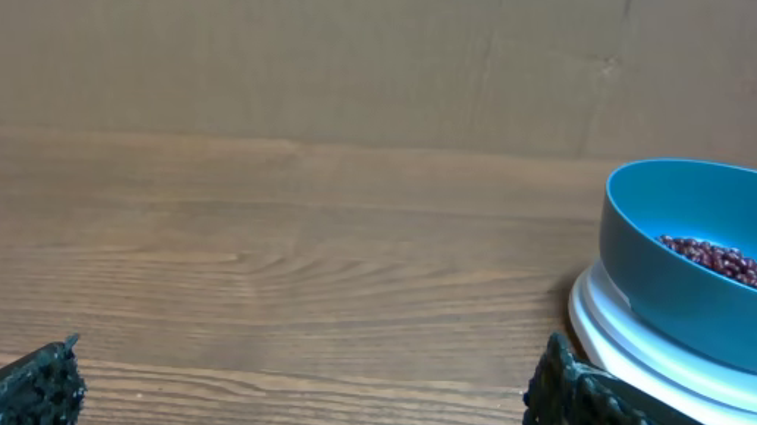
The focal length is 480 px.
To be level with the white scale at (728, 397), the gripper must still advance 115 millimeters.
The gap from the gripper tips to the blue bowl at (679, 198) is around 385 millimeters.
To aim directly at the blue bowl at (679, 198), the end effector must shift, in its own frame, down.
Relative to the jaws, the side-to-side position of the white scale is 228 millimeters right.
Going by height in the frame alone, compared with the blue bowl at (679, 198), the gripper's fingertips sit lower.
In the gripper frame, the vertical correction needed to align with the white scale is 138 millimeters down.
